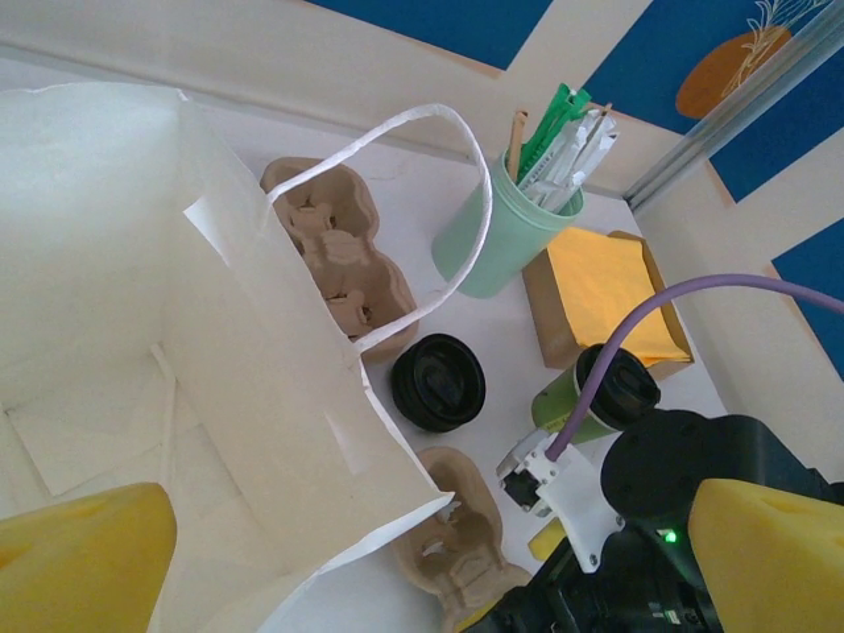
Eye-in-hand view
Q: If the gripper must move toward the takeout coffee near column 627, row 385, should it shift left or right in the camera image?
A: right
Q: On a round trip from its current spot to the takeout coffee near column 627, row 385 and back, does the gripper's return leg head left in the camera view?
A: yes
